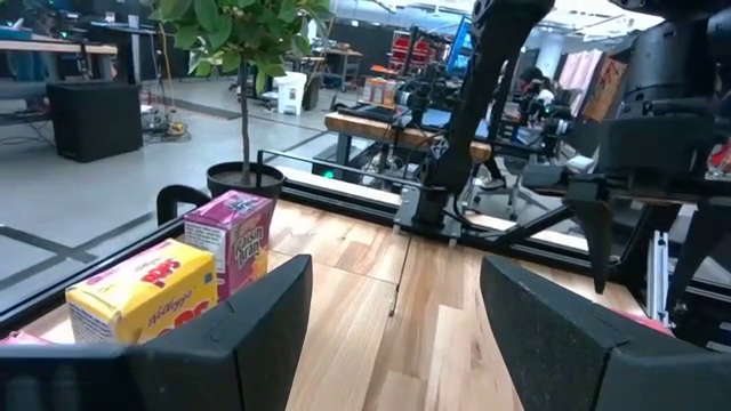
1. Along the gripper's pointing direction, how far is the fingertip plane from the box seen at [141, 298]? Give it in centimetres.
About 7.3cm.
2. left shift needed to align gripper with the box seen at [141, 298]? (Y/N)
Y
